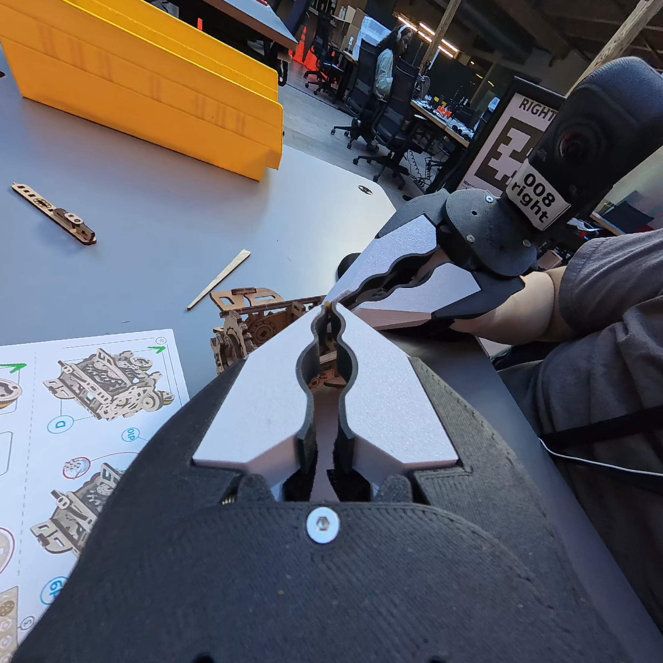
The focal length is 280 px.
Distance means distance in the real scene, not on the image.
distance between the spot at pixel (x=548, y=320) and the spot at pixel (x=210, y=6) ... 1638 mm
more distant of the spot at pixel (x=528, y=373) / the spot at pixel (x=246, y=443) ... the spot at pixel (x=528, y=373)
depth order the spot at pixel (x=609, y=285) vs the spot at pixel (x=269, y=158) - farther ... the spot at pixel (x=269, y=158)
nearer of the spot at pixel (x=210, y=6) and the spot at pixel (x=548, y=320) ... the spot at pixel (x=548, y=320)
the spot at pixel (x=528, y=373) distance from the spot at pixel (x=269, y=158) ... 449 mm
the spot at pixel (x=291, y=105) distance from viewpoint ... 3970 mm
